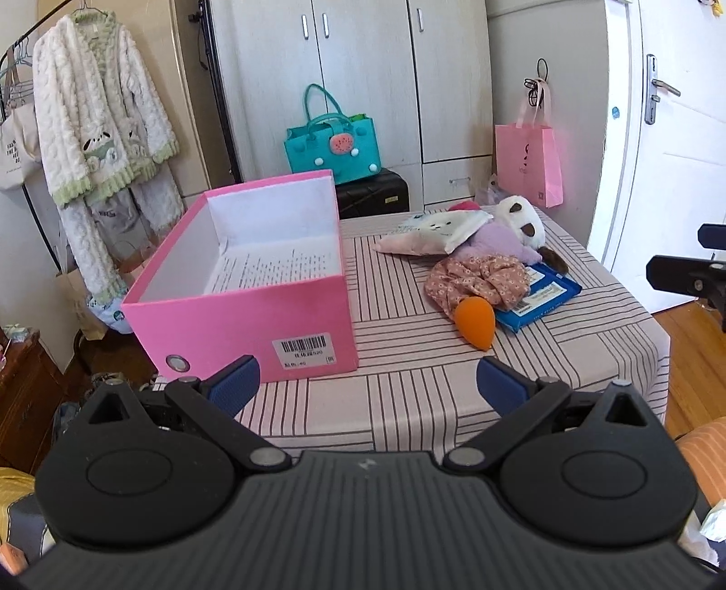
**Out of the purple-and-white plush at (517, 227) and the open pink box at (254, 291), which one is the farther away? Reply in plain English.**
Of the purple-and-white plush at (517, 227) and the open pink box at (254, 291), the more remote from the camera is the purple-and-white plush.

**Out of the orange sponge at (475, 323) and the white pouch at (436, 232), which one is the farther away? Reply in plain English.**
Of the orange sponge at (475, 323) and the white pouch at (436, 232), the more remote from the camera is the white pouch.

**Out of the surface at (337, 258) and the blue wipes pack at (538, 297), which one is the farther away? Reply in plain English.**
Of the surface at (337, 258) and the blue wipes pack at (538, 297), the more remote from the camera is the surface at (337, 258).

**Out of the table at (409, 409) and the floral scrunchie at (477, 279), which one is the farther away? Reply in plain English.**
Of the table at (409, 409) and the floral scrunchie at (477, 279), the more remote from the camera is the floral scrunchie.

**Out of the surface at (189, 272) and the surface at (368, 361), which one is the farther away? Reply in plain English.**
Of the surface at (189, 272) and the surface at (368, 361), the more remote from the camera is the surface at (189, 272).

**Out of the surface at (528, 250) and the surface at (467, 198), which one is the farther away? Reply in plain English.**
Of the surface at (528, 250) and the surface at (467, 198), the more remote from the camera is the surface at (467, 198).

